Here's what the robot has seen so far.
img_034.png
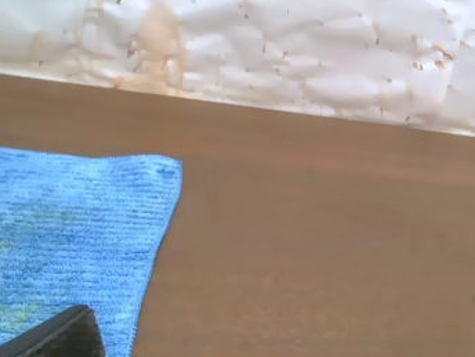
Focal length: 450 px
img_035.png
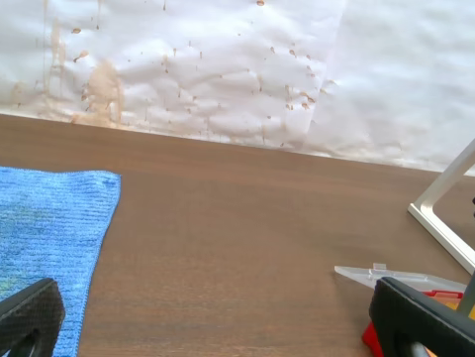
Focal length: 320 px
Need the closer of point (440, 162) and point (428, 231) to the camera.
point (428, 231)

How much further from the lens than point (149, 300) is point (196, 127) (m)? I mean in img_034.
0.228

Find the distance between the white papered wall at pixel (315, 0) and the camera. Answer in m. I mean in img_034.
0.548

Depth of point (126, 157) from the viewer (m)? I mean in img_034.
0.461

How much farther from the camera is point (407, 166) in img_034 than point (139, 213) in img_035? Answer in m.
0.131

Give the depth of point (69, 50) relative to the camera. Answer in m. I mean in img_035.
0.514

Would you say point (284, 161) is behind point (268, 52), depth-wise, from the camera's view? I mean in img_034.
no

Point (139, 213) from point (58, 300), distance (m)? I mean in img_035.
0.299

